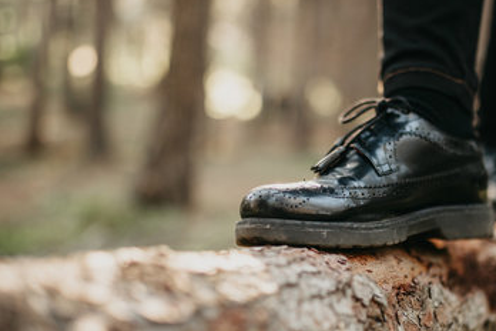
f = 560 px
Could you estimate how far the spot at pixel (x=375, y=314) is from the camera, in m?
0.478 m

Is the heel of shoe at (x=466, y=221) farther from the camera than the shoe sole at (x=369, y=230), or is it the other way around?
the heel of shoe

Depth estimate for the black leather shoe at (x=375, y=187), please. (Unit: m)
0.569 m

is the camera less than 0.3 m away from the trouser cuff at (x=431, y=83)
no

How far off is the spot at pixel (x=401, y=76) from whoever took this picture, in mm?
635 mm

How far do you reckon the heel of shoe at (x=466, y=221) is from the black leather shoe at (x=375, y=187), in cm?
13.7 cm

